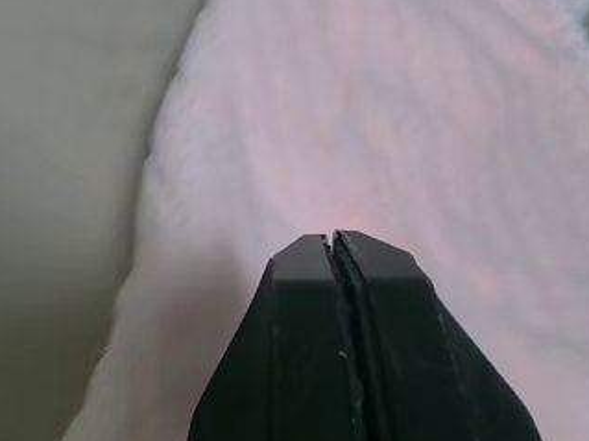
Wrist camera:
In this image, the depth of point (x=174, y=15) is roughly 22 cm.
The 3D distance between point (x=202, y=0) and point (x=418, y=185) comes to 9 cm.
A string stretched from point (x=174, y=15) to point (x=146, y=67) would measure 3 cm.
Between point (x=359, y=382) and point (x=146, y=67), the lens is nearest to point (x=359, y=382).
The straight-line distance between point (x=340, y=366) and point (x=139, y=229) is 10 cm.
